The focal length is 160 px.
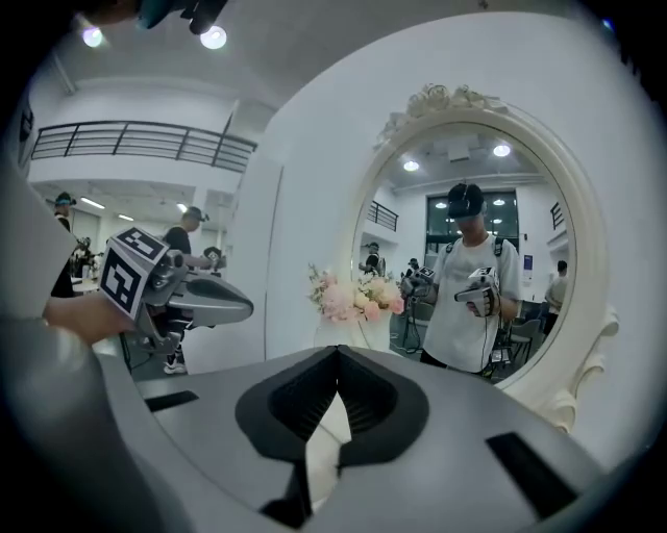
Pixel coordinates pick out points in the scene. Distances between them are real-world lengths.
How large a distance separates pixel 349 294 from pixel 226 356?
119.1cm

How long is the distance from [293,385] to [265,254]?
1.081 m

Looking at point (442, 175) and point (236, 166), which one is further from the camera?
point (442, 175)

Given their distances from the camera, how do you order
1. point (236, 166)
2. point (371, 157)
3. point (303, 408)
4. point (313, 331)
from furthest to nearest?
point (236, 166)
point (313, 331)
point (371, 157)
point (303, 408)

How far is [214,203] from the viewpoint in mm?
2538

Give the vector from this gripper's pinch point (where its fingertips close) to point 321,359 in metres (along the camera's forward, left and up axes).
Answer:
(-0.022, 0.002, 0.000)

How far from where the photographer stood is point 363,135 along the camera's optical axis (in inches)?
15.83

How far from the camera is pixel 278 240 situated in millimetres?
910

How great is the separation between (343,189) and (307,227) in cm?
23.5

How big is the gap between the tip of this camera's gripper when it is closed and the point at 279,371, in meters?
0.043

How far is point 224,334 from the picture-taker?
2.966 feet

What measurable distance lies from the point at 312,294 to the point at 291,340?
1.781ft

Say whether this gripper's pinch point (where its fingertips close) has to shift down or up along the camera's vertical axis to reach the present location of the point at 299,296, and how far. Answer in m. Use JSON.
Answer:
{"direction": "down", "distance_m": 0.066}

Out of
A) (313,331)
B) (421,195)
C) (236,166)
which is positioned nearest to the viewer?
(313,331)

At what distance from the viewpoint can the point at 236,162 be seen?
2.598 metres

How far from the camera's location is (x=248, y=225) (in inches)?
36.59

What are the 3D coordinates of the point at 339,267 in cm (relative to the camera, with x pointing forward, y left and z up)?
(42.6, -0.4, 0.5)

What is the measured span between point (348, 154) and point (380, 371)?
0.575 meters

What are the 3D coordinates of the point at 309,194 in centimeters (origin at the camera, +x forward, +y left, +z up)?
(64.9, 12.6, 32.8)

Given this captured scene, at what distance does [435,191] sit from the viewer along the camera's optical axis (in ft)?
13.706

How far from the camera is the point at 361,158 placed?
406 millimetres

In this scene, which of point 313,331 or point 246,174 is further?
point 246,174

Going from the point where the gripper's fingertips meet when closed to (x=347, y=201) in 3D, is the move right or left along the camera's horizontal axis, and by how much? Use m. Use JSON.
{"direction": "right", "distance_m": 0.034}

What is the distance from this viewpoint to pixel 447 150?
325.8 centimetres

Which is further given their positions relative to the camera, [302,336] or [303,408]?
[302,336]

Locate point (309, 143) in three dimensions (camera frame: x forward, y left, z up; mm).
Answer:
(704, 152, 671)

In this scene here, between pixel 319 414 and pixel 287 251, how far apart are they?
30.93 inches
